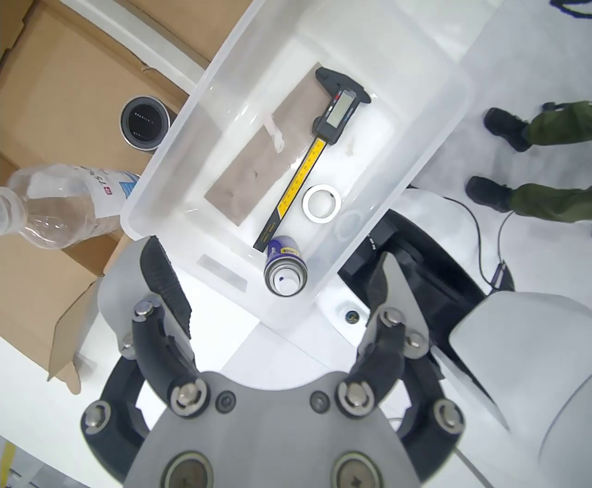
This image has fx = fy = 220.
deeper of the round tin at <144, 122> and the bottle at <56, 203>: round tin
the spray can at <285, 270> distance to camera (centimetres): 20.8
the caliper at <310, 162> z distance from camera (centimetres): 27.5
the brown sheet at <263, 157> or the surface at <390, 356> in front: surface at <390, 356>
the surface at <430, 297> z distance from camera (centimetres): 73.8
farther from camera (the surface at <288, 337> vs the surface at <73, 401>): surface at <288, 337>
